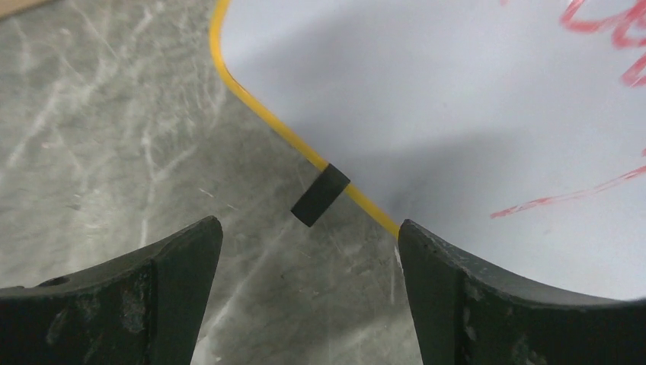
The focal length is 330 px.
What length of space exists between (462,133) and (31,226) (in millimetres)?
219

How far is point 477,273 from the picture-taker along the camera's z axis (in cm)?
8.5

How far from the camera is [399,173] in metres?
0.170

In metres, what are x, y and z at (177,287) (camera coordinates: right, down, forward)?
(-0.046, 0.033, 0.104)

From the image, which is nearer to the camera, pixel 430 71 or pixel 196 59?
pixel 430 71

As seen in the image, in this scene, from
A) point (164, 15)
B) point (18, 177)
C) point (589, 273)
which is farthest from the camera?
point (164, 15)

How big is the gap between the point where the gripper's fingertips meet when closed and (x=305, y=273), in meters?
0.040

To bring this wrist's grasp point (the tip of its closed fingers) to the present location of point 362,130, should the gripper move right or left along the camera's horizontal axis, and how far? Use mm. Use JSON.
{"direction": "right", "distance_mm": 27}

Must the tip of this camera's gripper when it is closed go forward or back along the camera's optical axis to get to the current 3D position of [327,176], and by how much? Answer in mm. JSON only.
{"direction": "forward", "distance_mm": 21}

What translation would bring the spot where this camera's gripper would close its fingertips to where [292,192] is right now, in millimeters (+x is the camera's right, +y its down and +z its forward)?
(-10, -13, 35)

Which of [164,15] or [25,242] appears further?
[164,15]

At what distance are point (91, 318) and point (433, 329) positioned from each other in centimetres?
9.1

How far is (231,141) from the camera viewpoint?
18.7cm

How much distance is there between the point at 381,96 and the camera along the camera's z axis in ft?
0.548

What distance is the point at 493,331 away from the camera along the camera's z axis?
67 millimetres

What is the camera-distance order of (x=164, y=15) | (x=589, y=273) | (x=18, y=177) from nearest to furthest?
1. (x=589, y=273)
2. (x=18, y=177)
3. (x=164, y=15)

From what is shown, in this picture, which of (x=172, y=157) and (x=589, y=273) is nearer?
(x=589, y=273)

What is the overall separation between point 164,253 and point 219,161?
0.092m

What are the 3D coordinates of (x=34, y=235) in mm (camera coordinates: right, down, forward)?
(-143, 25, 162)

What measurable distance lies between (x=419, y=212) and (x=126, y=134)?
164 mm

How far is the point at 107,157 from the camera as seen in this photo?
176mm

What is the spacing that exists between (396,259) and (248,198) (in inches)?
3.49

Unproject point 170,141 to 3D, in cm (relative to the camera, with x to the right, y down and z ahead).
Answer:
(-8.5, -2.4, 18.2)

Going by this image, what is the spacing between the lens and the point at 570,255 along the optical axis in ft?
0.487

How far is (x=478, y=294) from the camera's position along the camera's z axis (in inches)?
2.90

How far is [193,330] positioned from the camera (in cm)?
11.8
